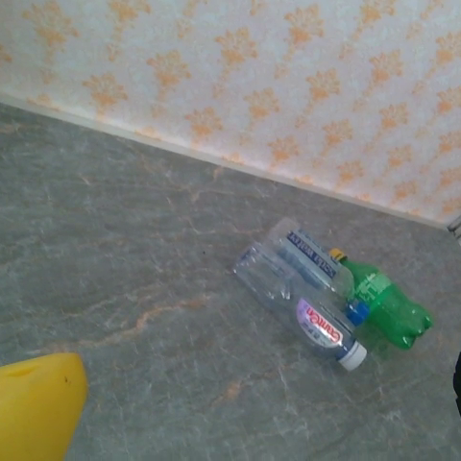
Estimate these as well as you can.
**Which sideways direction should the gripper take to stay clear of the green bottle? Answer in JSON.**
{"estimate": "left"}

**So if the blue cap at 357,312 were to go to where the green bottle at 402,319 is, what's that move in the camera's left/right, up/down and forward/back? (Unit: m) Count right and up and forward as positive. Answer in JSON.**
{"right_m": 0.056, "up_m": -0.009, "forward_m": 0.001}

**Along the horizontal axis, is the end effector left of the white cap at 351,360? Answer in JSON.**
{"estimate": true}

